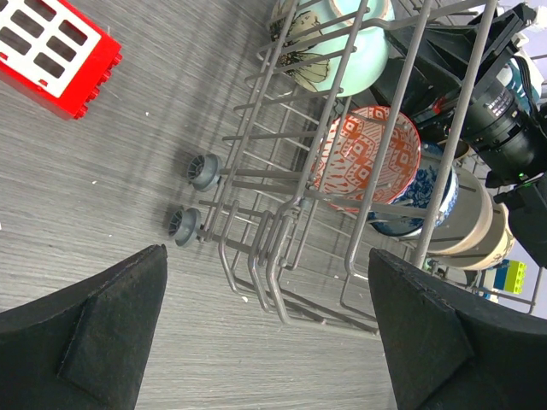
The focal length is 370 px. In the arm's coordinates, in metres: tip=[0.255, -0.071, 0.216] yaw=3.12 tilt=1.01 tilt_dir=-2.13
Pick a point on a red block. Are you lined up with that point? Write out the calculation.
Red block: pixel (32, 40)
Where the gripper would land if lowered straight down: (113, 217)
Gap right in the picture ≈ -0.059 m
Gap up in the picture ≈ 0.120 m
Picture right, in the arm's axes = (cos(yaw), sin(yaw)) = (cos(3.12), sin(3.12)) = (-1.000, 0.022)
Picture up, in the arm's axes = (-sin(yaw), cos(yaw)) = (-0.022, -1.000)
Move = gap right × picture right + gap up × picture up = -0.059 × (-1.000, 0.022) + 0.120 × (-0.022, -1.000) = (0.056, -0.121) m
Goal = tip + move = (0.255, -0.071) + (0.056, -0.121) = (0.311, -0.192) m
Distance to move = √(0.056² + (-0.121)²) = 0.133 m
Lined up (within 0.02 m)? 0.133 ≥ 0.02, so no
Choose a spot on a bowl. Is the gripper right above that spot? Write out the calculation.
Bowl: pixel (349, 158)
Where the gripper would land if lowered straight down: (113, 217)
Gap right in the picture ≈ 0.246 m
Gap up in the picture ≈ 0.058 m
Picture right, in the arm's axes = (cos(yaw), sin(yaw)) = (cos(3.12), sin(3.12)) = (-1.000, 0.022)
Picture up, in the arm's axes = (-sin(yaw), cos(yaw)) = (-0.022, -1.000)
Move = gap right × picture right + gap up × picture up = 0.246 × (-1.000, 0.022) + 0.058 × (-0.022, -1.000) = (-0.247, -0.053) m
Goal = tip + move = (0.255, -0.071) + (-0.247, -0.053) = (0.008, -0.124) m
Distance to move = √((-0.247)² + (-0.053)²) = 0.253 m
Lined up (within 0.02 m)? 0.253 ≥ 0.02, so no
